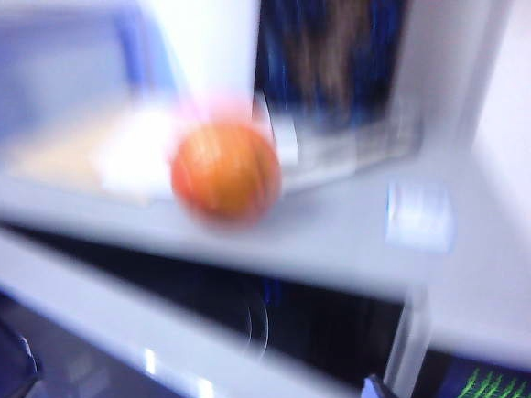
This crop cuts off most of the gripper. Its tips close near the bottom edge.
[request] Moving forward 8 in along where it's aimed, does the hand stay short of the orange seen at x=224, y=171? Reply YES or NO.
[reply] NO.
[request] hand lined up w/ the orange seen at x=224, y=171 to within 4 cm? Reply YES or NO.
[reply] YES.
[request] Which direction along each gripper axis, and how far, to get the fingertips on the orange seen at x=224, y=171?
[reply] 0.2 in to the left, 0.9 in down and 6.3 in forward.
